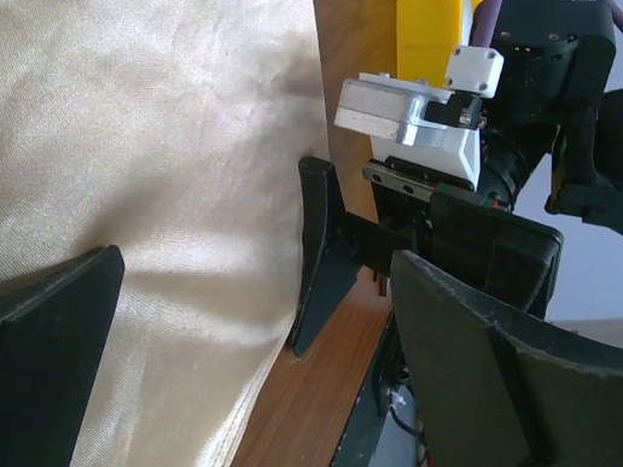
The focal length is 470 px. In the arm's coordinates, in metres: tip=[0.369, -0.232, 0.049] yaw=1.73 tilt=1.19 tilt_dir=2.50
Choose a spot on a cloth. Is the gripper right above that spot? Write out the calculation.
Cloth: at (103, 75)
Where the gripper would land: (149, 240)
Offset right in the picture ~ -0.018 m
Offset up in the picture ~ 0.057 m
Picture right, in the arm's axes = (cos(yaw), sin(yaw)) = (cos(1.73), sin(1.73)) = (-0.159, 0.987)
Picture up, in the arm's axes = (-sin(yaw), cos(yaw)) = (-0.987, -0.159)
Move = offset right * picture right + offset up * picture up = -0.018 * (-0.159, 0.987) + 0.057 * (-0.987, -0.159) = (-0.053, -0.027) m
Target = tip + move = (0.369, -0.232) + (-0.053, -0.027) = (0.316, -0.259) m
Distance to move = sqrt((-0.053)**2 + (-0.027)**2) = 0.059 m
Lined up (within 0.02 m)? 0.059 >= 0.02, so no
